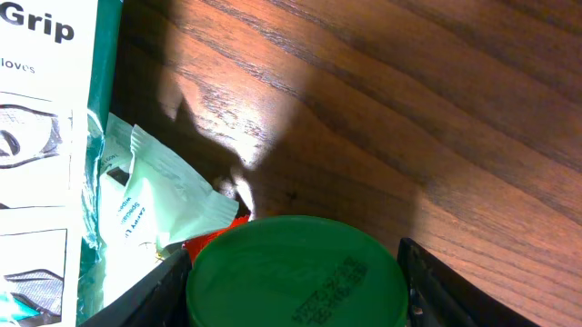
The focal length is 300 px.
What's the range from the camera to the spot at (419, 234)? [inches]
About 4.7 in.

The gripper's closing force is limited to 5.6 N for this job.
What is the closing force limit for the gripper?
The closing force limit is 5.6 N.

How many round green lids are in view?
There is one round green lid in view.

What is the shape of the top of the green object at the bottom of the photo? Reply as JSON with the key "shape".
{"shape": "round"}

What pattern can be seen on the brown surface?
The brown surface has a wood grain pattern with darker streaks.

